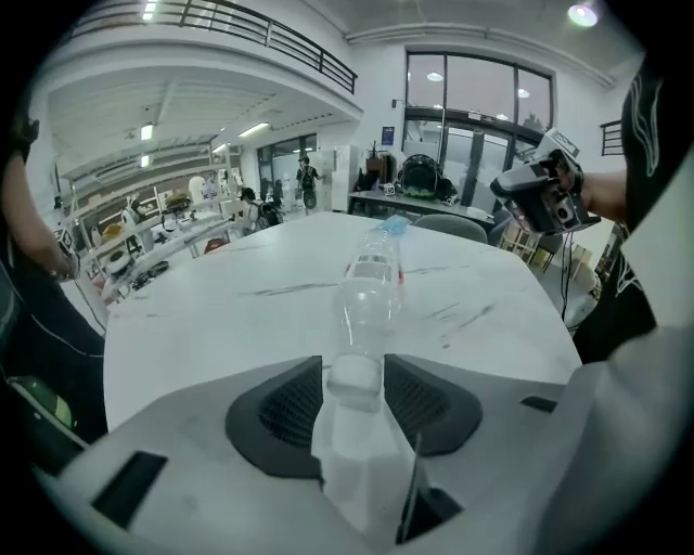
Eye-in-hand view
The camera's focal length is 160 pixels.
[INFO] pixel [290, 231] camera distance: 42.2 centimetres
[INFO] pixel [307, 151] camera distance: 419.0 centimetres
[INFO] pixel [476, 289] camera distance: 22.0 centimetres
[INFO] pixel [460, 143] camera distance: 269.7 centimetres
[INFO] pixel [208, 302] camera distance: 18.2 centimetres
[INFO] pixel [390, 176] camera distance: 340.0 centimetres
